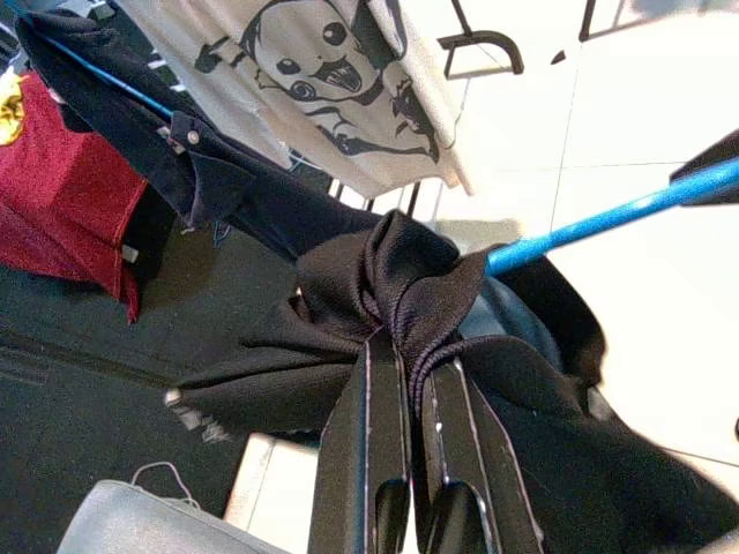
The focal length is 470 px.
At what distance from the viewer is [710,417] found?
745mm

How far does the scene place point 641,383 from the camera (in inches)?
31.75

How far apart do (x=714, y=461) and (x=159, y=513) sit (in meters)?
0.92

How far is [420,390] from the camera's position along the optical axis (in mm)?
84

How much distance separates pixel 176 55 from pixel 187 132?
0.22 metres

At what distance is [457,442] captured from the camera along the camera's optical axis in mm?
73

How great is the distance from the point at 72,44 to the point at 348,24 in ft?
0.97

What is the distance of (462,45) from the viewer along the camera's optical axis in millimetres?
1153

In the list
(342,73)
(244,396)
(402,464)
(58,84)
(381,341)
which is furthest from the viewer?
(342,73)

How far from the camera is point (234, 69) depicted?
0.67 m

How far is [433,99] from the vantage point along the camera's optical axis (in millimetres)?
625

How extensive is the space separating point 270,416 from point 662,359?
86.5cm

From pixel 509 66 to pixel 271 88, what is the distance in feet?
2.50

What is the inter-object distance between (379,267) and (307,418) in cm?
4.6

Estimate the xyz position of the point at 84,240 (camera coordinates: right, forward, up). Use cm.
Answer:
(-85.2, 139.5, 9.9)

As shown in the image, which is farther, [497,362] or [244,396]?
[244,396]

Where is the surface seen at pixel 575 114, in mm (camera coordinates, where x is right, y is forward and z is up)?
(470, 1063, 363)

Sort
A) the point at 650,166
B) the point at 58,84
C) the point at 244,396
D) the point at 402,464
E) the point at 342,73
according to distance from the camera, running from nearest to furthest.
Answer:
the point at 402,464 → the point at 244,396 → the point at 58,84 → the point at 342,73 → the point at 650,166

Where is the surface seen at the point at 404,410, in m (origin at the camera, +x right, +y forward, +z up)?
(0.006, 0.077, -0.023)

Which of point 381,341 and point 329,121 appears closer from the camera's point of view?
point 381,341

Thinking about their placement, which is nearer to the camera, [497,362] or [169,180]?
[497,362]

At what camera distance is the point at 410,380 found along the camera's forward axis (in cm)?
8.6

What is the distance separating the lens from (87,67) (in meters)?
0.46
